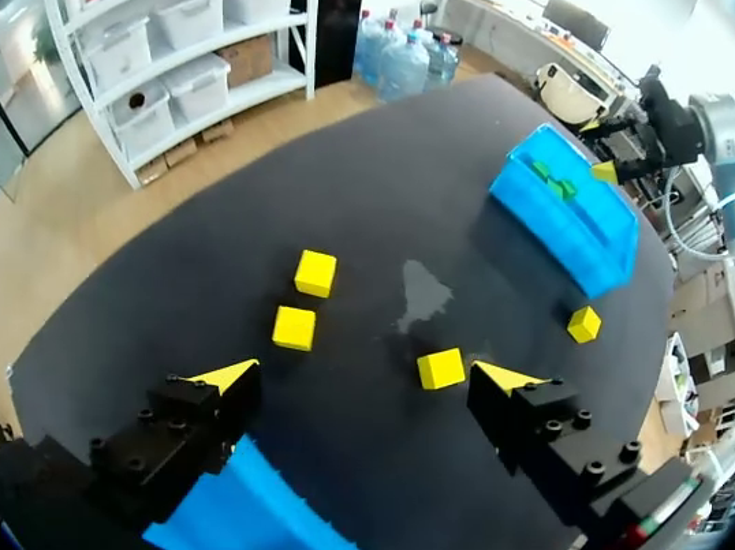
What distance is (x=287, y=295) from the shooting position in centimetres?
26.5

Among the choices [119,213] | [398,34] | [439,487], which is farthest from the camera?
[398,34]

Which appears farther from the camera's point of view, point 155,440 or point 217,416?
point 217,416

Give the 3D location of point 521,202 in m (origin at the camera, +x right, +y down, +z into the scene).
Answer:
(0.198, -0.091, 0.324)

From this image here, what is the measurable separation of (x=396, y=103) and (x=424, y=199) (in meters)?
0.207

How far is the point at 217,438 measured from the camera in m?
0.067

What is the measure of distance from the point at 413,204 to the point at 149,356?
0.336 metres

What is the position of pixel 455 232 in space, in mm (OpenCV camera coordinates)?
(103, -49, 322)

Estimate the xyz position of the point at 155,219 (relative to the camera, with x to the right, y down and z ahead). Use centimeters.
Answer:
(-96.5, -24.2, 102.8)

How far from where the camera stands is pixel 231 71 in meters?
1.077

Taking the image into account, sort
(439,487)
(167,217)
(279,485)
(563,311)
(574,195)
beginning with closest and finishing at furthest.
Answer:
(279,485), (439,487), (167,217), (563,311), (574,195)

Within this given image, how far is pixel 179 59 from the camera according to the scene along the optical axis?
2.391ft

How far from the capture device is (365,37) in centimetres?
131.3

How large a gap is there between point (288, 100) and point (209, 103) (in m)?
0.526

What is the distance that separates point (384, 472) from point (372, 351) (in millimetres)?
117

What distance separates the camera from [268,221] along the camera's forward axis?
0.292 metres

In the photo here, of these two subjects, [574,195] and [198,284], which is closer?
[198,284]

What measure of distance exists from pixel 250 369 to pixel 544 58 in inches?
124.16

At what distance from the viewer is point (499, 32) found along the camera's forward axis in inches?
73.27

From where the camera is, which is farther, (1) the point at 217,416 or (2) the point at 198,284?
(2) the point at 198,284

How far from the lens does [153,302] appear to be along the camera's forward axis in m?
0.237

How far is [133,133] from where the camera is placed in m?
0.841

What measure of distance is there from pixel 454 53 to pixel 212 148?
150.9 centimetres
